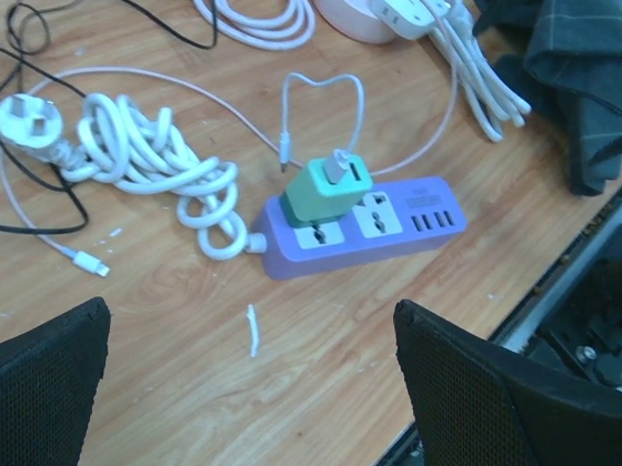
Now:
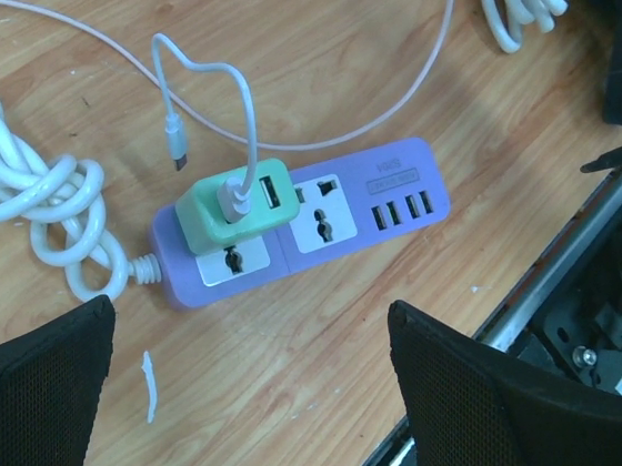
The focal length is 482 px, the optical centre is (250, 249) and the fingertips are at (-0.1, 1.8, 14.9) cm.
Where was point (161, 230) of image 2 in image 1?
[272, 210]
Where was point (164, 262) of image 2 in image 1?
[274, 231]
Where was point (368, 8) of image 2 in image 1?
[394, 105]
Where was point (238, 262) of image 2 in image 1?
[322, 237]
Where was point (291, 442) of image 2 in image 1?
[360, 388]
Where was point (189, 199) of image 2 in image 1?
[303, 173]
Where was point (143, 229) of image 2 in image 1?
[251, 219]
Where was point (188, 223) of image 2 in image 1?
[298, 195]
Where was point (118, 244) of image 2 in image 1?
[240, 219]
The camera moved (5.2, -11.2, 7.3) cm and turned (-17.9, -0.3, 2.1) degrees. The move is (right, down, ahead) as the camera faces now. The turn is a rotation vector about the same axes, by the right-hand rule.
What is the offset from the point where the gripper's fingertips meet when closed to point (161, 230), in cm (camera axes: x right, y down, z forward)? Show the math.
Match in image 1: (272, 210)
Lens distortion: small
Without the rotation = (272, 210) rotated by (17.9, 0.3, -2.1) degrees = (272, 48)
Disparity in y = 48 - 230 = -182 px
Pixels from centre = 48 - 249 = -201 px
Depth = (focal length * move down - pixels from centre * move ahead) / disparity = (482 * (-11.2) - (-201) * 7.3) / (-182) = (-5398.4 - (-1467.3)) / (-182) = -3931.1 / (-182) = 21.6 cm
Right of the camera = (x - centre x) * depth / focal length = (161 - 250) * 21.6 / 482 = -4.0 cm
Down from the camera = (y - centre y) * depth / focal length = (230 - 249) * 21.6 / 482 = -0.9 cm
Offset = (right, down, depth) - fingertips = (-4.0, -0.9, 21.6) - (-0.1, 1.8, 14.9) = (-3.9, -2.7, 6.7) cm
Between the fingers? no
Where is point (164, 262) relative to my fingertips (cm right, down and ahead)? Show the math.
Match in image 1: (274, 231)
Lens distortion: small
Without the rotation = (274, 231) rotated by (17.9, 0.3, -2.1) degrees = (275, 72)
Disparity in y = 72 - 262 = -190 px
Pixels from centre = 72 - 249 = -177 px
Depth = (focal length * move down - pixels from centre * move ahead) / disparity = (482 * (-11.2) - (-177) * 7.3) / (-190) = (-5398.4 - (-1292.1)) / (-190) = -4106.3 / (-190) = 21.6 cm
Right of the camera = (x - centre x) * depth / focal length = (164 - 250) * 21.6 / 482 = -3.9 cm
Down from the camera = (y - centre y) * depth / focal length = (262 - 249) * 21.6 / 482 = 0.6 cm
Offset = (right, down, depth) - fingertips = (-3.9, 0.6, 21.6) - (-0.1, 1.8, 14.9) = (-3.8, -1.2, 6.7) cm
Between the fingers? no
